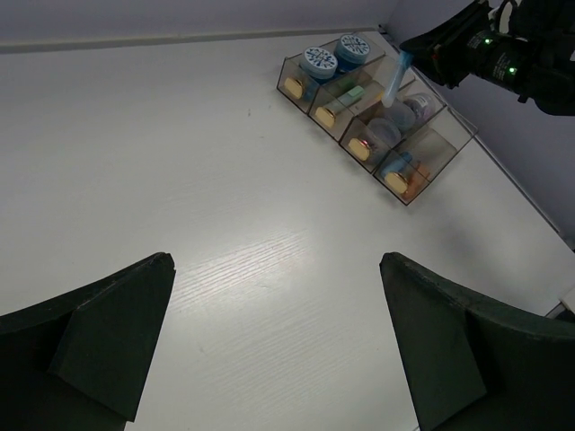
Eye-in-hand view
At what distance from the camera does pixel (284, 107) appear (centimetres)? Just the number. 61.3
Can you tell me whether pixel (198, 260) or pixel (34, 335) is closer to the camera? pixel (34, 335)
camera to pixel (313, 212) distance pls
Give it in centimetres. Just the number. 51.3
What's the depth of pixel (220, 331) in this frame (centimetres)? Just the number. 39.1
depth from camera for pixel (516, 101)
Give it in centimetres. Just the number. 70.3
